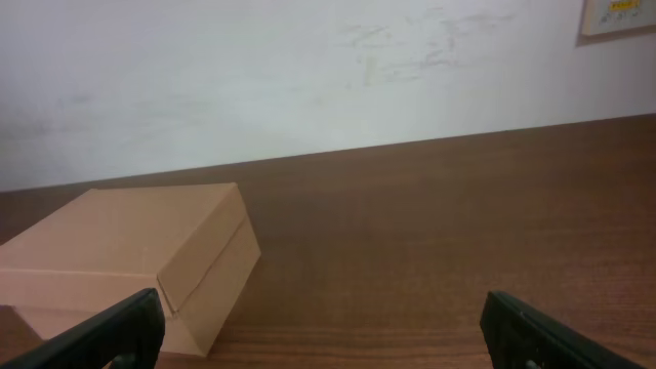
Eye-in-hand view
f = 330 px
Which direction, left or right, aligns the end effector with the box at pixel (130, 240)?
The answer is left.

How deep is the box relative to the fingertips, in the gripper's pointing direction?
About 16.5 centimetres along the axis.

